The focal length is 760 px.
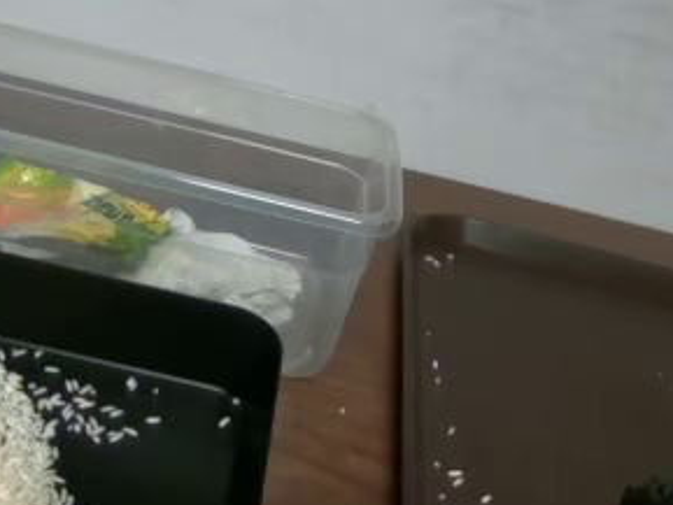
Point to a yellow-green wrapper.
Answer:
(57, 208)

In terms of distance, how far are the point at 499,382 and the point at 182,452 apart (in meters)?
0.18

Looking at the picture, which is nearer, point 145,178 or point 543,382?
point 145,178

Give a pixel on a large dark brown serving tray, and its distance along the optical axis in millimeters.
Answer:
(620,417), 407 millimeters

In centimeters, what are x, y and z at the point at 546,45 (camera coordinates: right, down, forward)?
(15.5, -15.5, 57.9)

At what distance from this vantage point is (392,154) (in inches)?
15.07

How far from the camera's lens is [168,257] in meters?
0.33

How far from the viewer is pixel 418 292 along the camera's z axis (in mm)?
463

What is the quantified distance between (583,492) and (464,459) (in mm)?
55

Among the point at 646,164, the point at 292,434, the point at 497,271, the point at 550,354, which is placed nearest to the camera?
the point at 292,434

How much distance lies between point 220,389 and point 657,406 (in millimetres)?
241

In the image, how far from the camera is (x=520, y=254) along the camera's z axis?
53.6cm

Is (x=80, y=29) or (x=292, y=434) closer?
(x=292, y=434)

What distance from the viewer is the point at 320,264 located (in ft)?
1.09

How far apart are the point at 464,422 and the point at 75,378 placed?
184mm

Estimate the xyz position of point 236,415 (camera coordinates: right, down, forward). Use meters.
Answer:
(-0.045, 0.072, 0.334)

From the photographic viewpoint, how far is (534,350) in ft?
1.44

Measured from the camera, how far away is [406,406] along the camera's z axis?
365mm

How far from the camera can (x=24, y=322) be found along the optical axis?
335mm
